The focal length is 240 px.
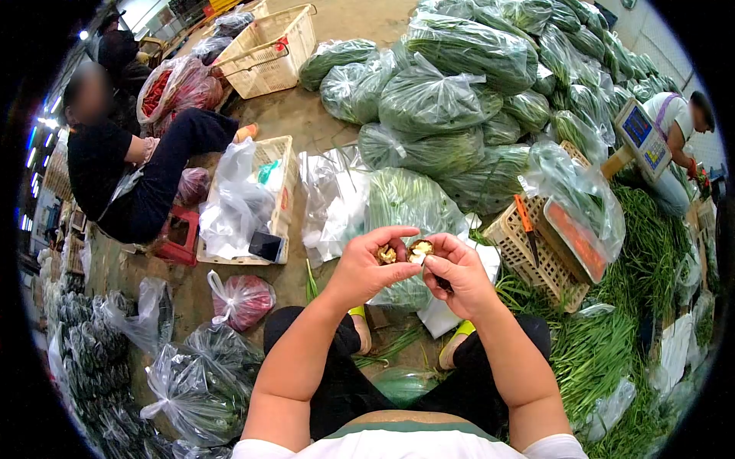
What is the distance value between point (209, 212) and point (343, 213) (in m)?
0.48

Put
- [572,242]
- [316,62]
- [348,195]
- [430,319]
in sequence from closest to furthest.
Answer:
1. [572,242]
2. [430,319]
3. [348,195]
4. [316,62]

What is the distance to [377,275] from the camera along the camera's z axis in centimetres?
25.1

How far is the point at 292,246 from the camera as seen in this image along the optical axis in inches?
31.91

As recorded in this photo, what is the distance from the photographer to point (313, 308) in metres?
0.26

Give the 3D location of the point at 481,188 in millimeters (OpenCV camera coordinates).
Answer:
(351, -153, 708)

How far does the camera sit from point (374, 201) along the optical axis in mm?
660

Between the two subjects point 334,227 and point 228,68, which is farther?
point 228,68

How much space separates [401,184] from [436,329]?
1.473 ft

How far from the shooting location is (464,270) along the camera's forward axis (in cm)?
25.6

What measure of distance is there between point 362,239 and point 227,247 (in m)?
0.65

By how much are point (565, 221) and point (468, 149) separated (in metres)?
0.36

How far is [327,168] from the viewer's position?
2.901ft

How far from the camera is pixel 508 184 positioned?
26.74 inches

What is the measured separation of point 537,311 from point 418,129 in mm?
678

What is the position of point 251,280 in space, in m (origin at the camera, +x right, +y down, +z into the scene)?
(-0.431, 0.159, 0.729)

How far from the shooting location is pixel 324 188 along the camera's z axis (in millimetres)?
860

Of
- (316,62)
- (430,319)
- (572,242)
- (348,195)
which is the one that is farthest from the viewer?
(316,62)

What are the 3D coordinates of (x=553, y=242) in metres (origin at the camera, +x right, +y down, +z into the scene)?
(0.511, 0.022, 0.533)

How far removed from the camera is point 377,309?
0.70 m

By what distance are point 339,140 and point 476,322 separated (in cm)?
88.4

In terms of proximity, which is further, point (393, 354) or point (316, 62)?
point (316, 62)

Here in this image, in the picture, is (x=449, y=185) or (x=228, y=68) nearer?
(x=449, y=185)
